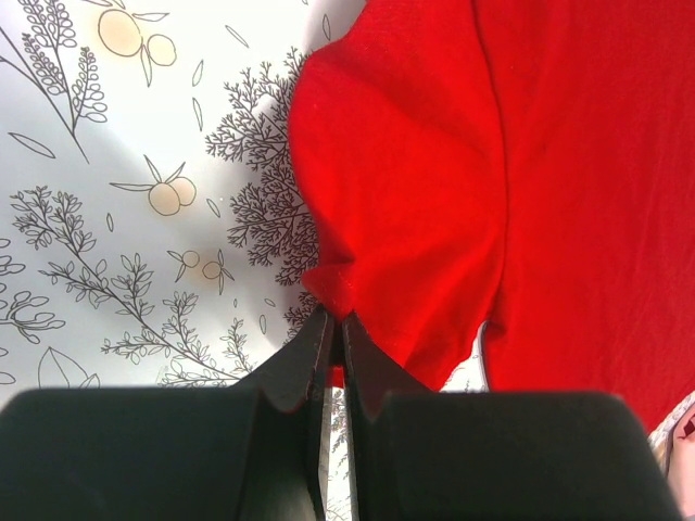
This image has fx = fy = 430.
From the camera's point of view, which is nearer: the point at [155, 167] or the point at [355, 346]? point at [355, 346]
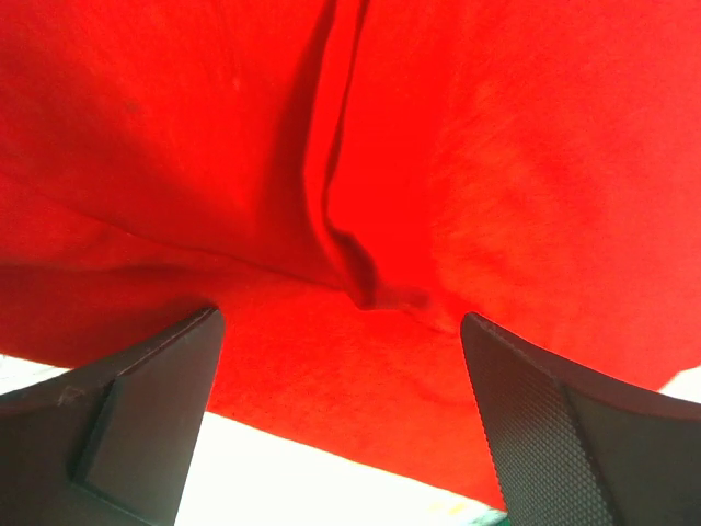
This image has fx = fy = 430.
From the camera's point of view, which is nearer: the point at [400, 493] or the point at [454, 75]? point at [454, 75]
